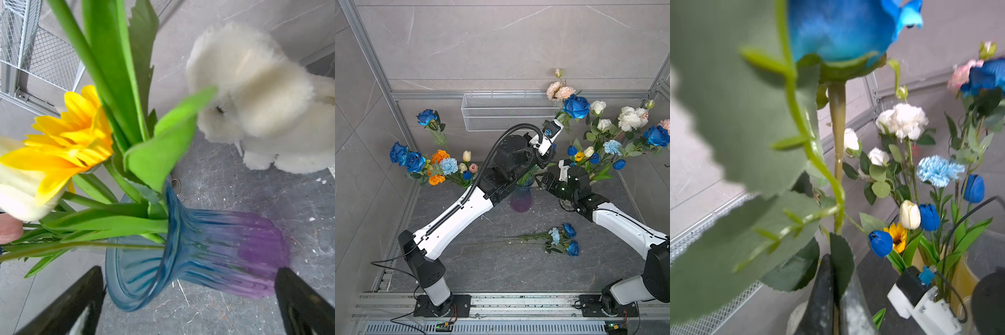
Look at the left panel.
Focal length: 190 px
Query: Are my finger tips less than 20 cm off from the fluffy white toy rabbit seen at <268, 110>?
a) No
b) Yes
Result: b) Yes
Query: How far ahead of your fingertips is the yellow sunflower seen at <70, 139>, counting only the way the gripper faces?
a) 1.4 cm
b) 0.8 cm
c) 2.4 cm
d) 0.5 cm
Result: c) 2.4 cm
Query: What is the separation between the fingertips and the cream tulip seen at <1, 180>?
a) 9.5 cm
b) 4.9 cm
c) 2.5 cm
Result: a) 9.5 cm
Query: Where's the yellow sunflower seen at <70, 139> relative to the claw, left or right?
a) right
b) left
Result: b) left
